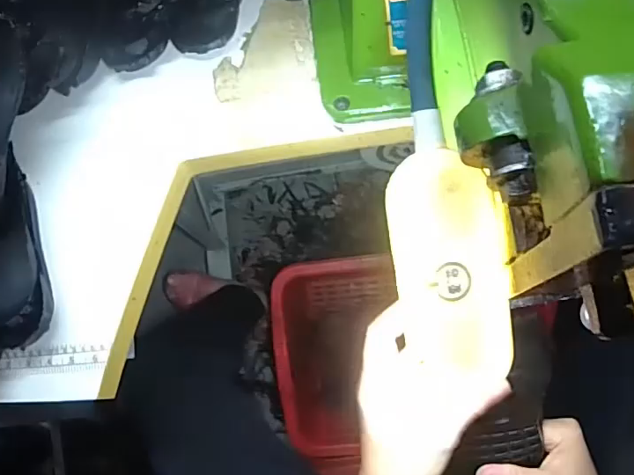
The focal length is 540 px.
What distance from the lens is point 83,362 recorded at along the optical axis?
44.8cm

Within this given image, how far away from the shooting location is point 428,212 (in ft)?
0.50

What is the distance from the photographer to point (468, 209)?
0.498ft

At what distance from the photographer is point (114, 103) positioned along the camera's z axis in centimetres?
50.5

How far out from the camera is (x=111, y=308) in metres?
0.46
